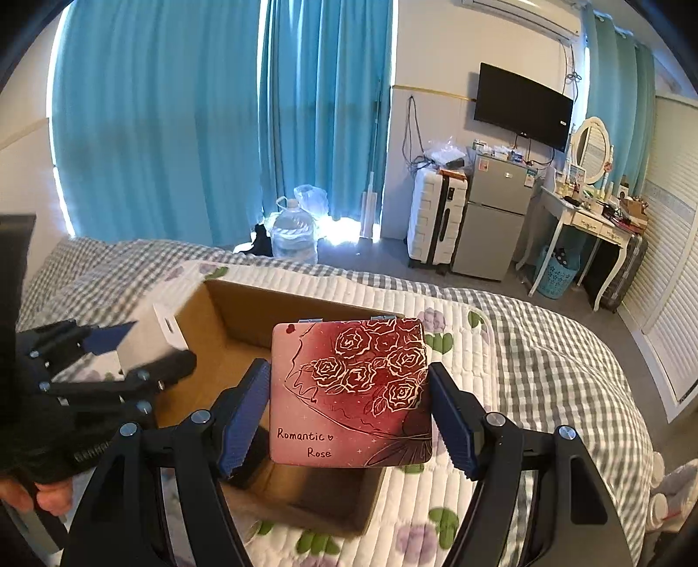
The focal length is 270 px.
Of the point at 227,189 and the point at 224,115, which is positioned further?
the point at 227,189

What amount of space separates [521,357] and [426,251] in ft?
4.560

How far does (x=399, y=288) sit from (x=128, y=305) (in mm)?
457

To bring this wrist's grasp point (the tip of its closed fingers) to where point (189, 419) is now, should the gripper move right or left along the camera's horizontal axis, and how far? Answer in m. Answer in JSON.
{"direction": "left", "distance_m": 0.052}

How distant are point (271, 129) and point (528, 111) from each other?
1849mm

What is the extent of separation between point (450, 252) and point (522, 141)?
993 mm

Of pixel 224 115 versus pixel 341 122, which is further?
pixel 341 122

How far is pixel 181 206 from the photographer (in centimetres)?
112.8

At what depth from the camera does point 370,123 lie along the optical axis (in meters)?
1.645

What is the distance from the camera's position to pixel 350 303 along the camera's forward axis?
0.382m

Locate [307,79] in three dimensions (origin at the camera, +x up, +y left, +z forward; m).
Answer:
(1.545, 0.298, 1.478)

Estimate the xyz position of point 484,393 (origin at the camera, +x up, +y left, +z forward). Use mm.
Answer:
(-125, -169, 289)

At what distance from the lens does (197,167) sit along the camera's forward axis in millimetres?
1152

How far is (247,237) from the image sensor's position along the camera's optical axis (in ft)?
6.005

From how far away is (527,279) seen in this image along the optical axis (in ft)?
5.533

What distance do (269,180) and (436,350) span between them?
2.014 metres

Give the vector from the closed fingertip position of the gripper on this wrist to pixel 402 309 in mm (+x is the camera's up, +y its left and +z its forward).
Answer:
(14, -74, 245)

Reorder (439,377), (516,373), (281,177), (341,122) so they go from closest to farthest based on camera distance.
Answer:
(439,377) → (516,373) → (341,122) → (281,177)

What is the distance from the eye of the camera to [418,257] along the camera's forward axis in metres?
1.674

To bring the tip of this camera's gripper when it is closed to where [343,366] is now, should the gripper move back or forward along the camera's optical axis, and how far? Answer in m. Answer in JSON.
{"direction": "back", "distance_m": 0.019}

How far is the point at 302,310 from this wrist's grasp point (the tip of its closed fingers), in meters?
0.138

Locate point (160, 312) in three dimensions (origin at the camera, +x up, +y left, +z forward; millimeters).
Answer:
(-13, 127, 150)

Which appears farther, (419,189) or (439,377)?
(419,189)

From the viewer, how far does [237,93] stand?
1.248 meters

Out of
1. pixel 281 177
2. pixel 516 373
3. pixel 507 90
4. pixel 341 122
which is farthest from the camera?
pixel 281 177

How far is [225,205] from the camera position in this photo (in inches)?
59.43

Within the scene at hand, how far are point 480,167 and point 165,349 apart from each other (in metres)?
1.593
